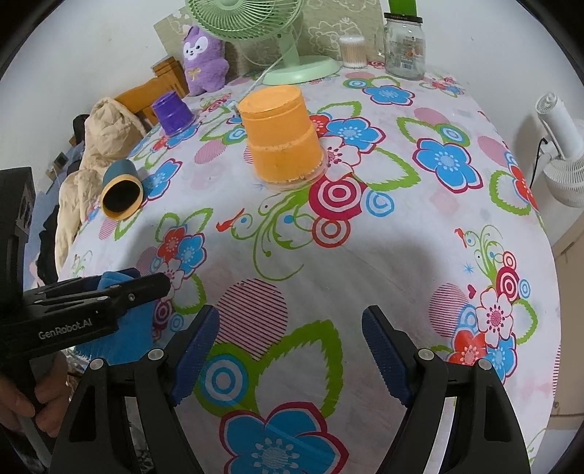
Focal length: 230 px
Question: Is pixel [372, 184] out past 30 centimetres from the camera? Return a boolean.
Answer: False

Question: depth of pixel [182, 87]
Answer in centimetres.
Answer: 48

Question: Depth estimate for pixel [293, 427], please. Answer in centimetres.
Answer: 11

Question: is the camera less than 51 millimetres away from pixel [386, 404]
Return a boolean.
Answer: False

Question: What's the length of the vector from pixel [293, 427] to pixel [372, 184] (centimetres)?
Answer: 20

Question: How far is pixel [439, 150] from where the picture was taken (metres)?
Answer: 0.19

